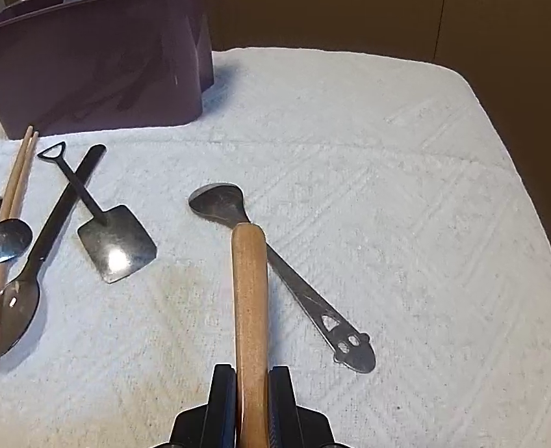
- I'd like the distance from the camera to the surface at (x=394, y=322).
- 16.6 cm.
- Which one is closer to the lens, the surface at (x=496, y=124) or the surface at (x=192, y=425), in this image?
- The surface at (x=192, y=425).
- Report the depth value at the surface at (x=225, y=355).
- 15.5 cm.
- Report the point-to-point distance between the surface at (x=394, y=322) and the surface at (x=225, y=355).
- 7.4 cm.
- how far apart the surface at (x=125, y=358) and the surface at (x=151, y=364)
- 1.2 cm.
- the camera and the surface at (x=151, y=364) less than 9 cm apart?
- No.
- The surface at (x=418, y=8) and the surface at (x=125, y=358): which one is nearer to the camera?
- The surface at (x=125, y=358).
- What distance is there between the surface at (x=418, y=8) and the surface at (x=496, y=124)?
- 24.6 cm.
